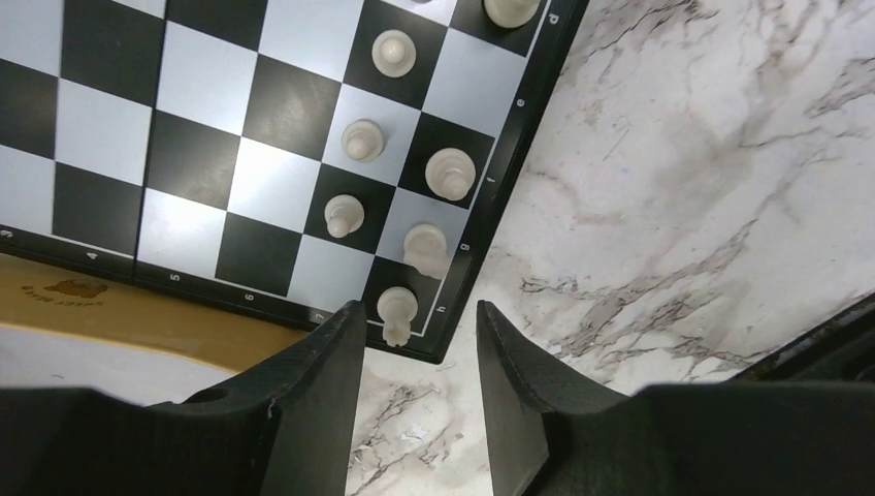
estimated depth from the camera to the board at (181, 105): 167 millimetres
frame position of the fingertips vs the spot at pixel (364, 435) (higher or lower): higher
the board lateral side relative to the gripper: left
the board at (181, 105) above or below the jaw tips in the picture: above
